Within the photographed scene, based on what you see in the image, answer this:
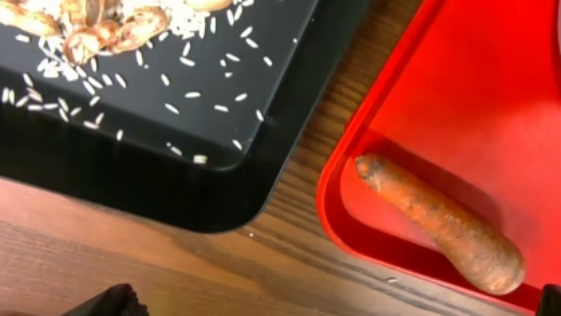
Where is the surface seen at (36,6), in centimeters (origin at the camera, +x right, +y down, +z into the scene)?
(-9.8, -6.2, 18.9)

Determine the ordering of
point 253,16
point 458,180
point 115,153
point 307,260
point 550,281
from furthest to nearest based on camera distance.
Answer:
1. point 550,281
2. point 307,260
3. point 458,180
4. point 115,153
5. point 253,16

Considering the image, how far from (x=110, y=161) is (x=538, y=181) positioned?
0.776 ft

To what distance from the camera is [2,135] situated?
20.1cm

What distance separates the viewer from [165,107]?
0.21 meters

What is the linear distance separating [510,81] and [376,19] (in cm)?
8.0

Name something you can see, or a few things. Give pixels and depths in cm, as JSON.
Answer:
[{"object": "carrot", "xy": [439, 224], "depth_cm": 22.5}, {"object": "black tray", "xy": [180, 153], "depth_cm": 22.6}]

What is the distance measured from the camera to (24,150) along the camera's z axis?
201 millimetres

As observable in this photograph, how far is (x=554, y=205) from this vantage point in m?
0.26

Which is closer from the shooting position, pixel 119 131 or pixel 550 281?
pixel 119 131

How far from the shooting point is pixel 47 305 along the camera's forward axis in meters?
0.28

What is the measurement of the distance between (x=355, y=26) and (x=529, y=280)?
0.23 metres

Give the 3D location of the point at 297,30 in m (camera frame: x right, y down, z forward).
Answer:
(0.008, -0.058, 0.196)

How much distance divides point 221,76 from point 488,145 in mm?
148

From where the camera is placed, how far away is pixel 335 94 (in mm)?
215

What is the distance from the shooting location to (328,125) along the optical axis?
22.3 centimetres

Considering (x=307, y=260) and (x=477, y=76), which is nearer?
(x=477, y=76)

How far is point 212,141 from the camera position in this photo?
22.3 centimetres
